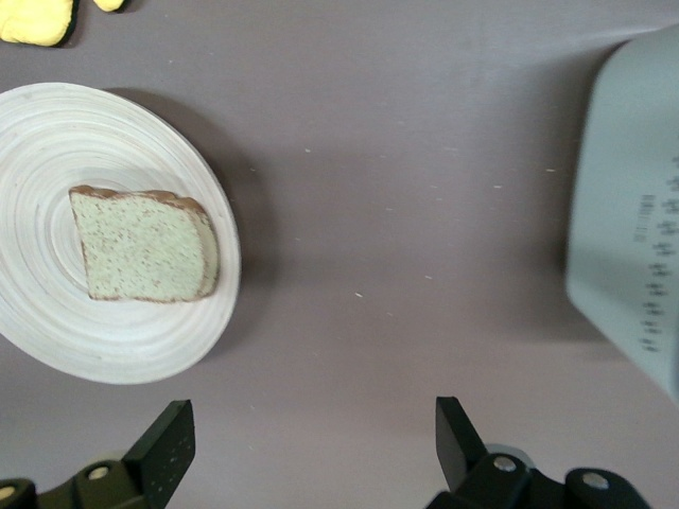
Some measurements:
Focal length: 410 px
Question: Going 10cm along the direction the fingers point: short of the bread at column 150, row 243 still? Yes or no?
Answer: yes

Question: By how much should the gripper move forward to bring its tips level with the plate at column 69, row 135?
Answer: 23.2cm

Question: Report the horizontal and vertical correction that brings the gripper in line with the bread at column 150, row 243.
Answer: left: 17.1cm, then up: 4.5cm

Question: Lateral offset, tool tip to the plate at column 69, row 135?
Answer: left: 23.9cm

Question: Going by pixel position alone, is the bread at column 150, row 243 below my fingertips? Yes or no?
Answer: no

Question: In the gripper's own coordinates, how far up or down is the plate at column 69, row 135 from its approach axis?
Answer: up: 14.6cm

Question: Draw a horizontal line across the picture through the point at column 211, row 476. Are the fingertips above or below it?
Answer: above

